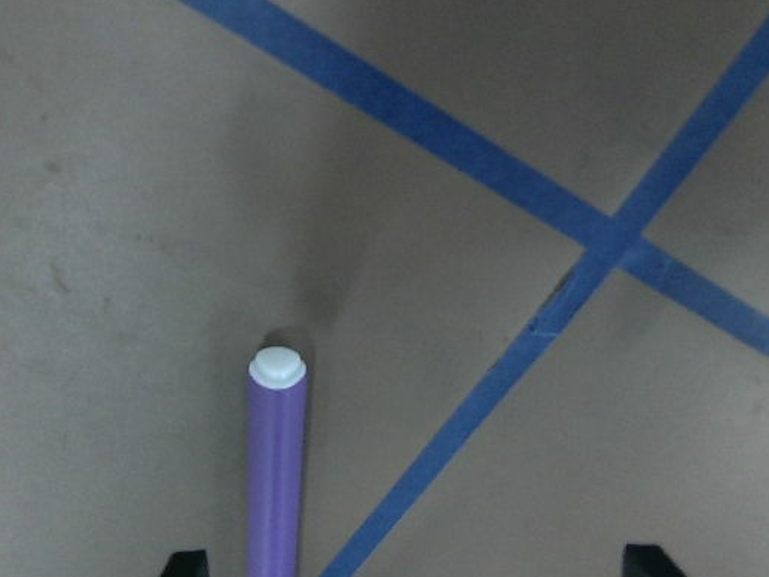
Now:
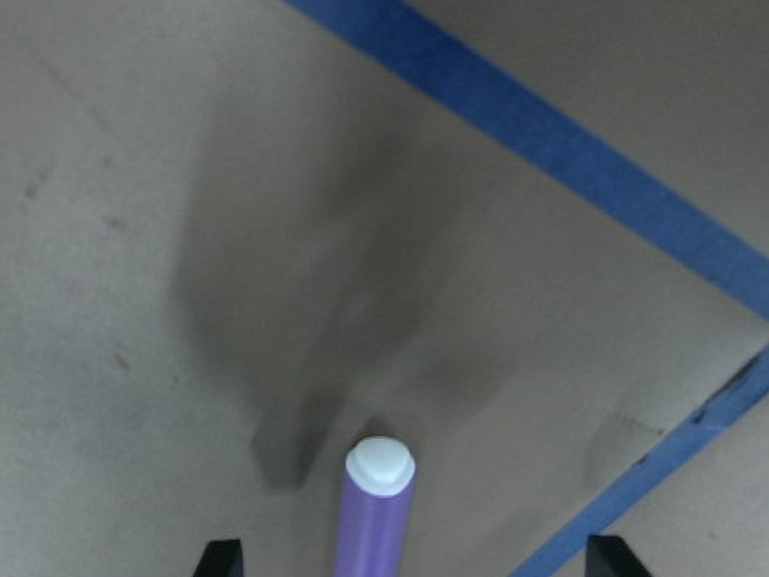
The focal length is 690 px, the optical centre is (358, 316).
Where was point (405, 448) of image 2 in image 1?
[297, 354]
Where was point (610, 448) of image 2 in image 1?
[467, 353]
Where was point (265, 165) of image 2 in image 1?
[166, 118]
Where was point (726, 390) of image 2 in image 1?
[552, 300]
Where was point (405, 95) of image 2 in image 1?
[268, 62]
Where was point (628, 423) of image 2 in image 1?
[478, 331]
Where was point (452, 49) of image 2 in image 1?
[299, 26]
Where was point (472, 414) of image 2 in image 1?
[350, 325]
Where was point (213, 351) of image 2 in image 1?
[136, 275]
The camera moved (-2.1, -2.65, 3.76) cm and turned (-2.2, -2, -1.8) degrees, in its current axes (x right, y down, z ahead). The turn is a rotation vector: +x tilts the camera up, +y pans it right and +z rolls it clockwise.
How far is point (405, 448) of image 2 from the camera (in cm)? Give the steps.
In image 1: (297, 354)
Lens distortion: small
With the camera's turn undone = (297, 354) rotated by (2.2, 2, 1.8) degrees = (321, 326)
Disparity in y = 326 - 448 = -122 px
Pixels from centre = 326 - 316 = 10 px
Depth = (focal length * move down - pixels from centre * move ahead) / disparity = (690 * (-2.65) - 10 * 3.76) / (-122) = (-1828.5 - 37.6) / (-122) = -1866.1 / (-122) = 15.3 cm
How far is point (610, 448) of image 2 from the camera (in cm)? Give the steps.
In image 1: (467, 353)
Lens distortion: small
With the camera's turn undone = (467, 353) rotated by (2.2, 2, 1.8) degrees = (491, 330)
Disparity in x = 491 - 610 = -119 px
Pixels from centre = 491 - 358 = 133 px
Depth = (focal length * move right - pixels from centre * move ahead) / disparity = (690 * (-2.1) - 133 * 3.76) / (-119) = (-1449 - 500.08) / (-119) = -1949.08 / (-119) = 16.4 cm
